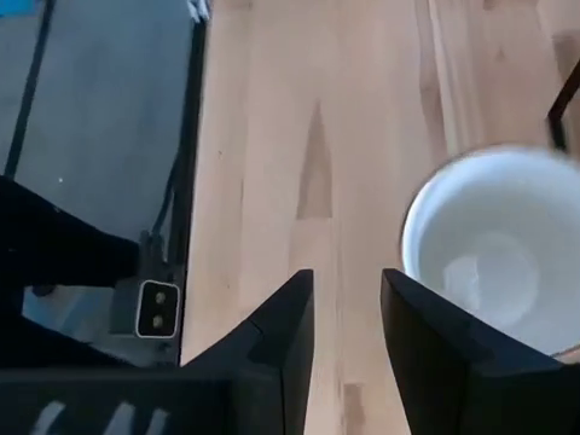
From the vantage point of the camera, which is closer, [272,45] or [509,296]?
[509,296]

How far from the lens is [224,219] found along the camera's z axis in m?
0.353

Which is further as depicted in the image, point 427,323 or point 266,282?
point 266,282

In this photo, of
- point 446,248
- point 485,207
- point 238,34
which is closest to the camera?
point 485,207

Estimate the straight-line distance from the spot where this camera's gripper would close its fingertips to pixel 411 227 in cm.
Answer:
8.4

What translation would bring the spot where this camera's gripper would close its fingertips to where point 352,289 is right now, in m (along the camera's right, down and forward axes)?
(0.030, 0.036, 0.188)

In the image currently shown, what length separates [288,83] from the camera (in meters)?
0.371

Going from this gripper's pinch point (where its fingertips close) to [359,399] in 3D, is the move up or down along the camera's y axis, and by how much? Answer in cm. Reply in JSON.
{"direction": "down", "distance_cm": 11.0}

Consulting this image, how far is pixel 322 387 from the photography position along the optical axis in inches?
11.19

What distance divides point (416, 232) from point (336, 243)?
0.424 ft

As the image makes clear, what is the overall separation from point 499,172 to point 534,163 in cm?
1.5

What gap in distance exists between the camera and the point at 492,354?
0.060 meters

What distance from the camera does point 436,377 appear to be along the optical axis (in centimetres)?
6.8

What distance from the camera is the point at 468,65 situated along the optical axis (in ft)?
1.032

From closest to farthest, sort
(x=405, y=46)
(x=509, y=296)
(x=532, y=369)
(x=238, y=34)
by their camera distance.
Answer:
(x=532, y=369), (x=509, y=296), (x=405, y=46), (x=238, y=34)

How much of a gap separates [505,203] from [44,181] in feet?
6.147

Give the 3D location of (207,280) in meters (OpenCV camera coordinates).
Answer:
(-0.070, 0.054, 0.341)

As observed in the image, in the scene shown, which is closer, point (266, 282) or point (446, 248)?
point (446, 248)

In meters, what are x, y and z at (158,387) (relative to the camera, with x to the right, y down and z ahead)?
(-0.011, 0.015, 0.035)

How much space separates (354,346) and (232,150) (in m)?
0.206

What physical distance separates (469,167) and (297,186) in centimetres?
17.6

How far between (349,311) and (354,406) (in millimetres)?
66

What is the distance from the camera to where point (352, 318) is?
29.0 centimetres

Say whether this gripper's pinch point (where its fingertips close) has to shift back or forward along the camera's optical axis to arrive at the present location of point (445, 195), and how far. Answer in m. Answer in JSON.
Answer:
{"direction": "forward", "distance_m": 0.080}

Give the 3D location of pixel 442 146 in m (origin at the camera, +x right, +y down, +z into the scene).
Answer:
(0.121, -0.056, 0.303)

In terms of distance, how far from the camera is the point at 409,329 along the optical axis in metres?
0.081

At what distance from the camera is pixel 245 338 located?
6.6cm
